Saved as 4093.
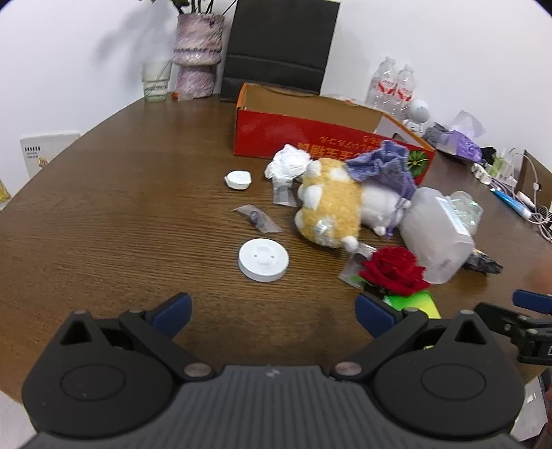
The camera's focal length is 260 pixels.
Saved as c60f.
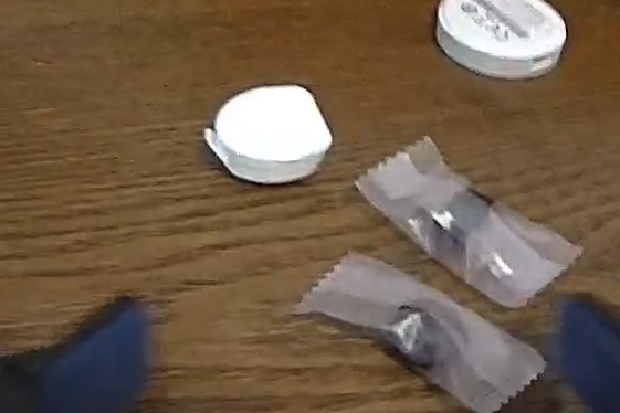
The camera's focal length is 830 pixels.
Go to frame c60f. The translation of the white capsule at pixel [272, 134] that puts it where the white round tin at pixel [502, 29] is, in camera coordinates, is 7cm right, 3cm up and 5cm forward.
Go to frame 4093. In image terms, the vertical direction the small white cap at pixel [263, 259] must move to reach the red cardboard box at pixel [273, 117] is up.
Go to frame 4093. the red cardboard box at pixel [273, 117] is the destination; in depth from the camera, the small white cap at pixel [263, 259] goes farther
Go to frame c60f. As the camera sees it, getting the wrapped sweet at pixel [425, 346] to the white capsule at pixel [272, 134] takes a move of 3cm left, 4cm up and 4cm forward.
